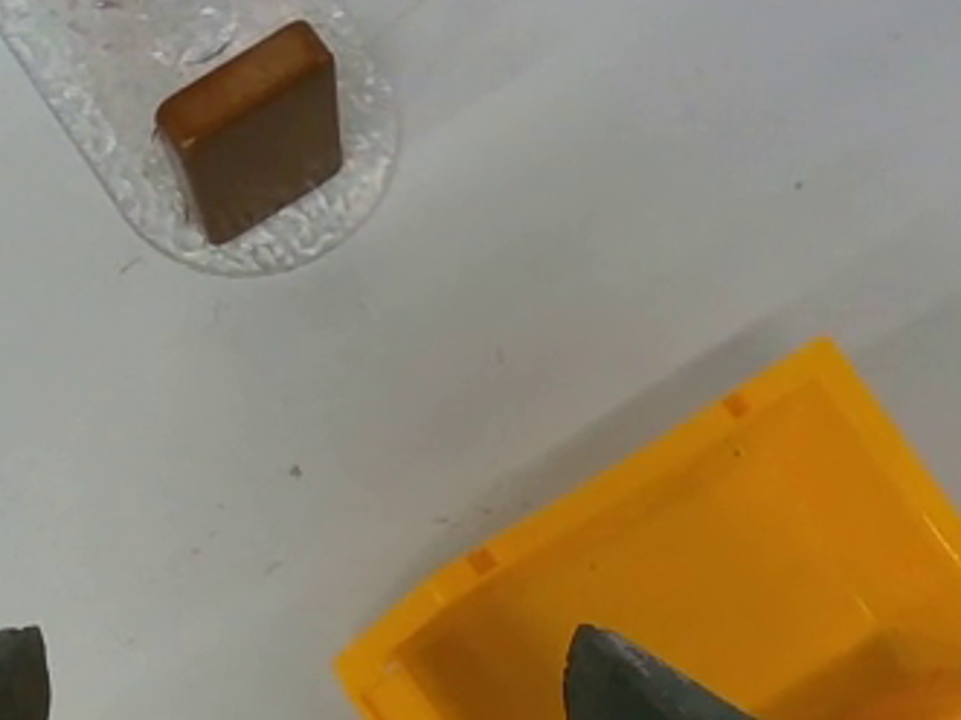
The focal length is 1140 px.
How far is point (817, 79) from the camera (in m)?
0.431
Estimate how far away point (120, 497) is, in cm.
42.4
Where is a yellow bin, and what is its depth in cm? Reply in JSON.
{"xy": [773, 547], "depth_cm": 40.0}
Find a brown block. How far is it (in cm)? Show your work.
Pixel: (251, 132)
Endpoints: (181, 180), (335, 85)
Size in the image = sqrt((335 - 181)**2 + (180 - 85)**2) = 181 px
Physical size ~ 5.9 cm
Distance from the camera = focal length * physical size / size in the image = 1140 * 5.9 / 181 = 37.2 cm
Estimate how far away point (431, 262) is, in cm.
43.0
